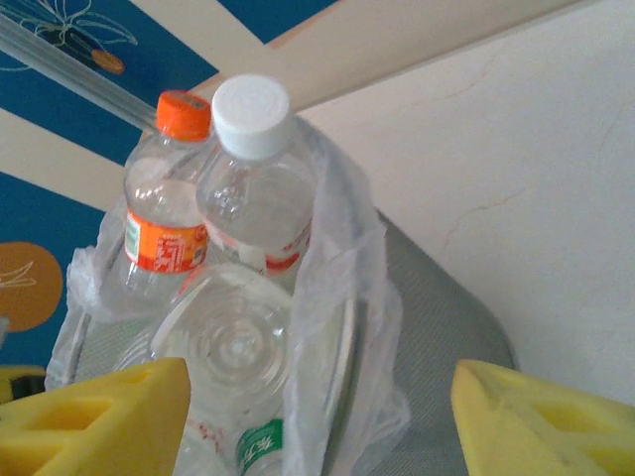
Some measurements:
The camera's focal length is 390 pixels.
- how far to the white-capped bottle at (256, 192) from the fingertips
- 11.5 cm
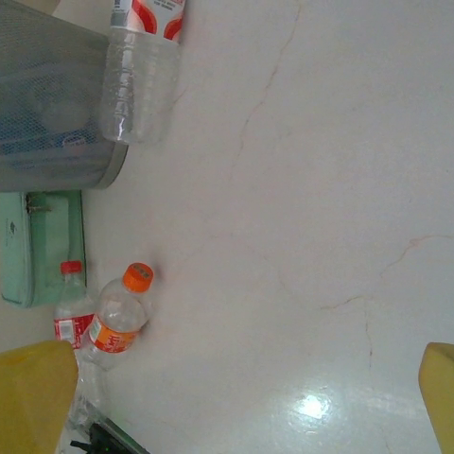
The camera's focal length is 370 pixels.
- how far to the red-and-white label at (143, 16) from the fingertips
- 34.7 cm
